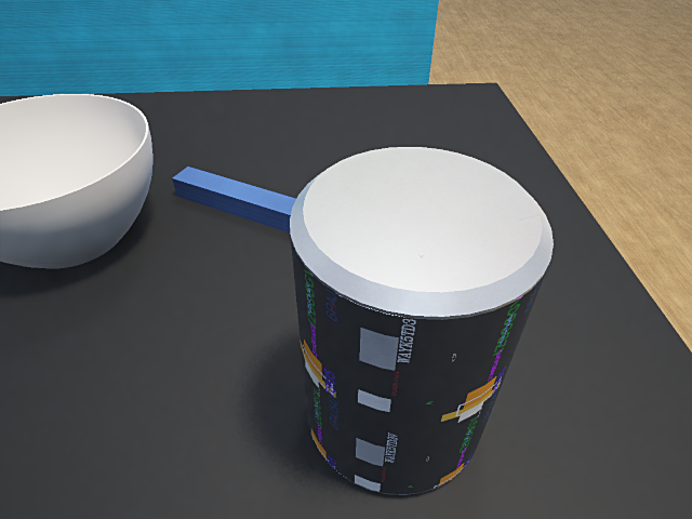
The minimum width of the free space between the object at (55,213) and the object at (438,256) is 4.9 inches.
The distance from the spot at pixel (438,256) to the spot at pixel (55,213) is 7.4 inches.
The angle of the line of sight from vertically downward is 47 deg.
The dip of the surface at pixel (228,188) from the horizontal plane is 1 deg.
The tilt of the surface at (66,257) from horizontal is 55 deg.
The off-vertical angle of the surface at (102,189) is 3 deg.
